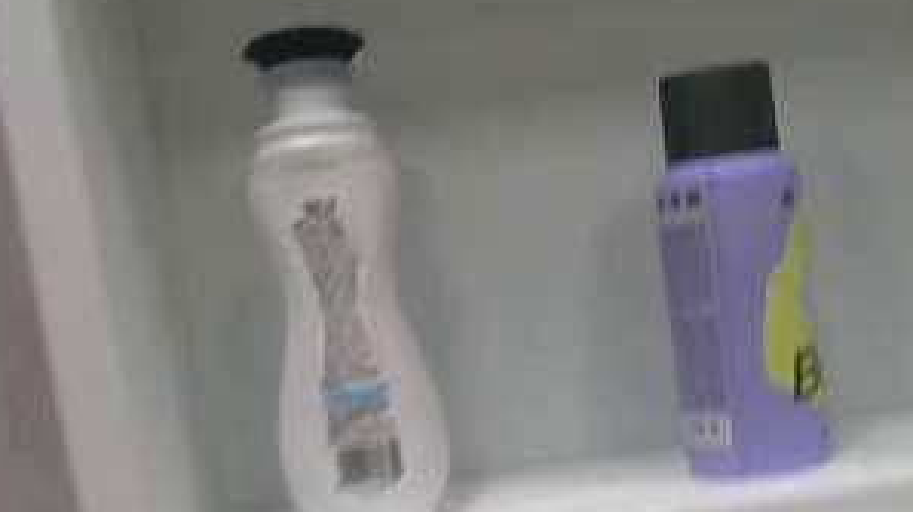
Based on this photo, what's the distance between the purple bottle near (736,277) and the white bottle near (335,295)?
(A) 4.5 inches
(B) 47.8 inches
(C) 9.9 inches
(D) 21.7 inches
(A)

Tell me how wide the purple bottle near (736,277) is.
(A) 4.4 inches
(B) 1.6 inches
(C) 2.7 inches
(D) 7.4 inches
(B)

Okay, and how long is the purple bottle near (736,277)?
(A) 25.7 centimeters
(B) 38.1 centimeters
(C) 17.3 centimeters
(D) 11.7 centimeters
(D)

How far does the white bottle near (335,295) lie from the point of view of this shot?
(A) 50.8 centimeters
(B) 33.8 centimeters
(B)

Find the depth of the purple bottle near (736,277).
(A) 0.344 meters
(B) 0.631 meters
(A)

